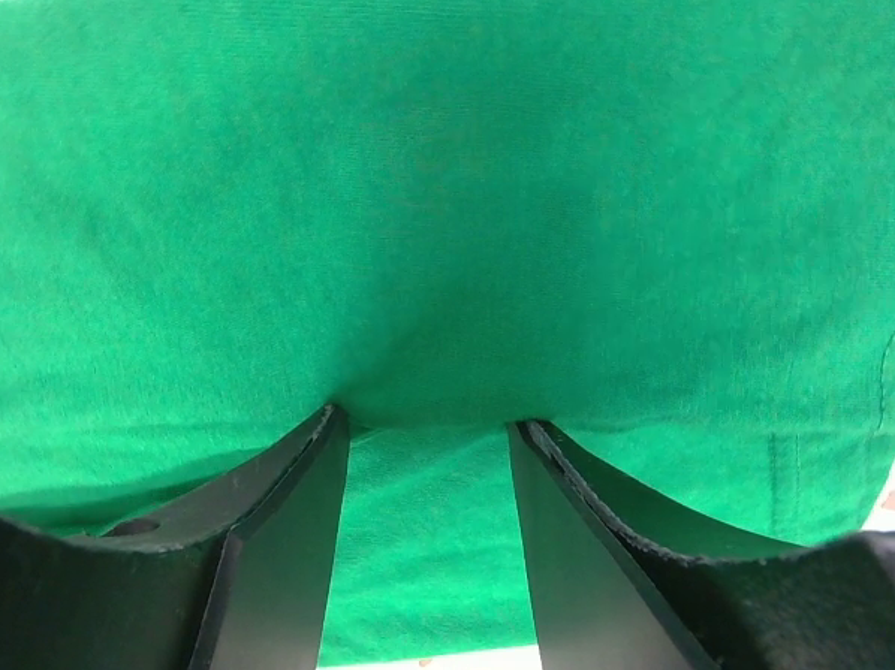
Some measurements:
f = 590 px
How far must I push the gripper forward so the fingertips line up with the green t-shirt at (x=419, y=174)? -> 15 millimetres.
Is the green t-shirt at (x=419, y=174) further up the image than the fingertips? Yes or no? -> Yes.
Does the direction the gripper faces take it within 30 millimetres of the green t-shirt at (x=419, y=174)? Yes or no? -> No.
